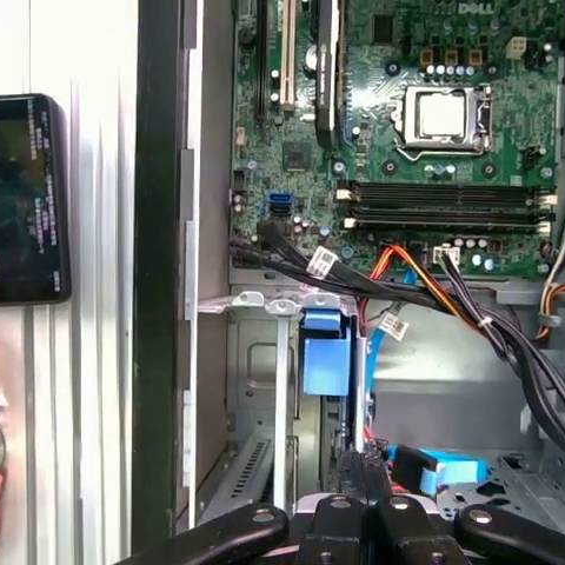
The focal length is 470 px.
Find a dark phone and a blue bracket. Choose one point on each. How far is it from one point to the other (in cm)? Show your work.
Dark phone: pixel (14, 205), depth ≈ 36.6 cm
Blue bracket: pixel (327, 361), depth ≈ 21.8 cm
Offset in the image plane ≈ 27.0 cm
Depth offset = 36.6 - 21.8 = 14.8 cm
Distance = √(offset in the image plane² + depth offset²) = √(27.0² + 14.8²) = 30.8 cm
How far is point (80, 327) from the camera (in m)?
0.38
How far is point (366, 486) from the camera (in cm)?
13.9
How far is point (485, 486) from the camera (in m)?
0.33
